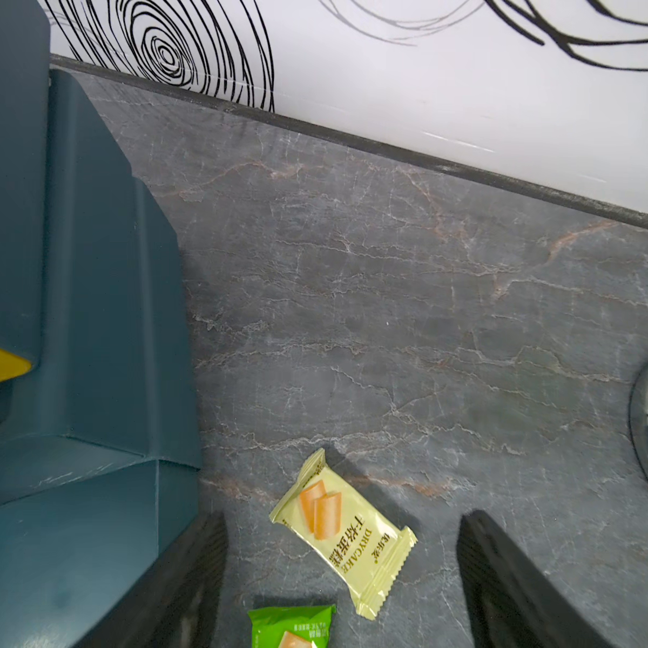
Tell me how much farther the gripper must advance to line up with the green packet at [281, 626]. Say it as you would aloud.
Five centimetres
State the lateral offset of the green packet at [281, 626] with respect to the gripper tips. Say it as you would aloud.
Left: four centimetres
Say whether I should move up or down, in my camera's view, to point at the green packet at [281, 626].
Down
